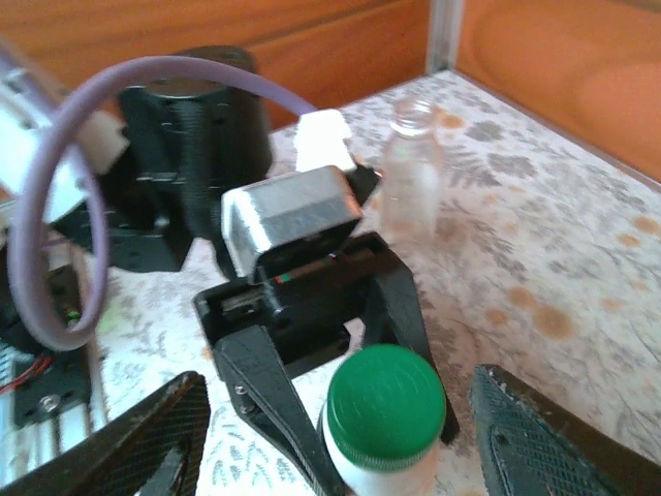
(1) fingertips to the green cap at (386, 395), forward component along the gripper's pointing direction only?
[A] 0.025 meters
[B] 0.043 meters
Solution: [A]
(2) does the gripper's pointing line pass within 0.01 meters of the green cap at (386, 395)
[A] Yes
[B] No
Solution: [B]
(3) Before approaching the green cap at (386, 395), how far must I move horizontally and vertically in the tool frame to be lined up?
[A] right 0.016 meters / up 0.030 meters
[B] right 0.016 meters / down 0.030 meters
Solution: [B]
